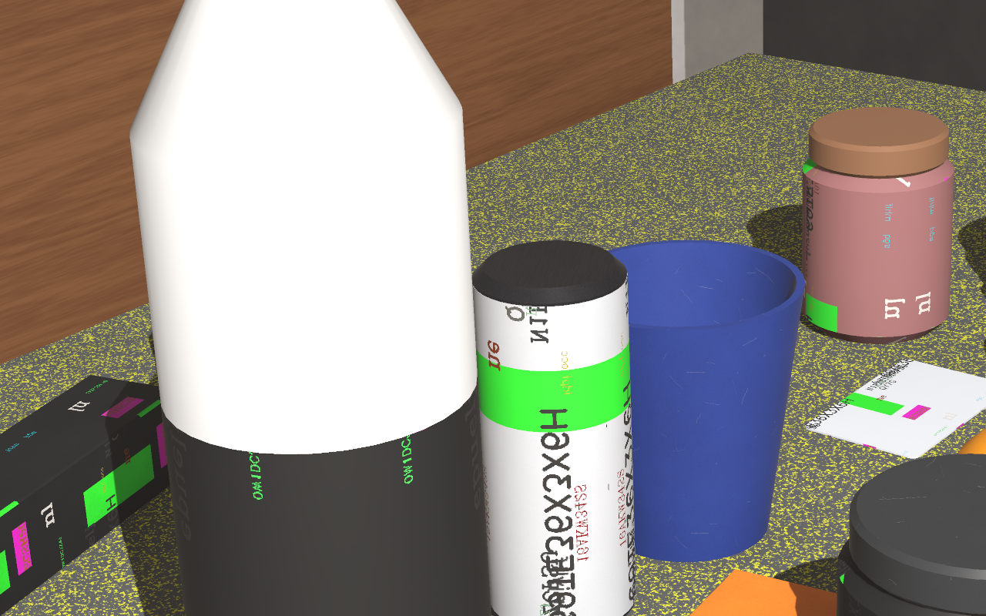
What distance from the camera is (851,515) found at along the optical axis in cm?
64.8

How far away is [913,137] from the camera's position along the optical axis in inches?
38.43

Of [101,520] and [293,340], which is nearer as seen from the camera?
[293,340]

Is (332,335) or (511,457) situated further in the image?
(511,457)

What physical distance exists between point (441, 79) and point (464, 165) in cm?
2.4

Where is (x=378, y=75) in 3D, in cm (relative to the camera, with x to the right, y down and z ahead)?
(-2.9, -5.9, 55.1)

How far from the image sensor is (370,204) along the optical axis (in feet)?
1.802

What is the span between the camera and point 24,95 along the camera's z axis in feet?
3.609

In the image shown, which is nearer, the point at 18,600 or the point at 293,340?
the point at 293,340

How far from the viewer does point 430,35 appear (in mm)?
1325

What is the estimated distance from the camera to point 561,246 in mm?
761

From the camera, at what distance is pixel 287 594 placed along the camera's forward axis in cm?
58.6

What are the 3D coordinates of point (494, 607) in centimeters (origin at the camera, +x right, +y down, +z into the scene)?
(0.0, 10.7, 78.6)

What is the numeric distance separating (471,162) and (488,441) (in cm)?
63.7

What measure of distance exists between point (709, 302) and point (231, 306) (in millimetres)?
336

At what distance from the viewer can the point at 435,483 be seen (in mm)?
588

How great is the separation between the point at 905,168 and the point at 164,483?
35.1 centimetres
